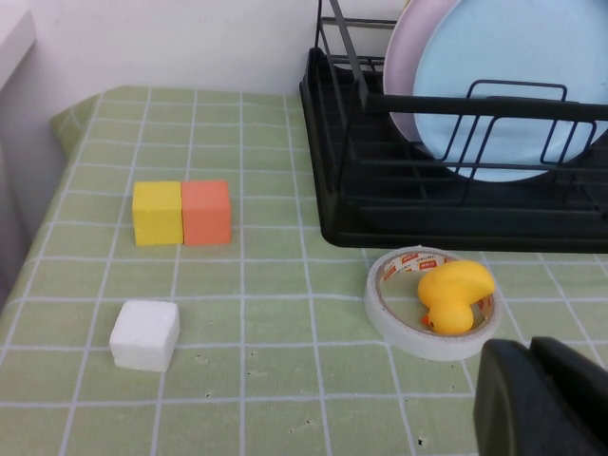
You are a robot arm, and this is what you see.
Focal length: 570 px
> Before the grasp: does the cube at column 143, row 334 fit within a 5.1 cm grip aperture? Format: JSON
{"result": true}
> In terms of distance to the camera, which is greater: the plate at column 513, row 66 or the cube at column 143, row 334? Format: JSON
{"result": "plate"}
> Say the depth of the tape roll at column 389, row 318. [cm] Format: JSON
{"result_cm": 38.8}
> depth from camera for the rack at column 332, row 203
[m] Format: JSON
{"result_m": 0.463}
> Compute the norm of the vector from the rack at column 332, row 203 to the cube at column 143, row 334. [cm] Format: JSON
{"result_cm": 18.6}
